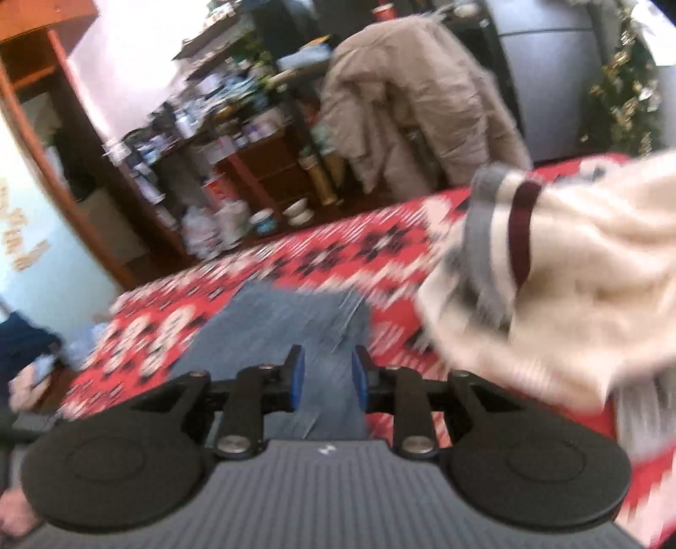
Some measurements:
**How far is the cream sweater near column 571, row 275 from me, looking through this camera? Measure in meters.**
0.132

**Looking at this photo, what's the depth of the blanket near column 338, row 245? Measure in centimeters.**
34.7

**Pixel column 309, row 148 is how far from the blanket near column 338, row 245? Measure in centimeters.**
131.9

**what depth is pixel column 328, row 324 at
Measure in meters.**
0.245

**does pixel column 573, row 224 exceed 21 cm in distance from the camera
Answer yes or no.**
no

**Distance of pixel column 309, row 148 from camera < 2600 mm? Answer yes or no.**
yes

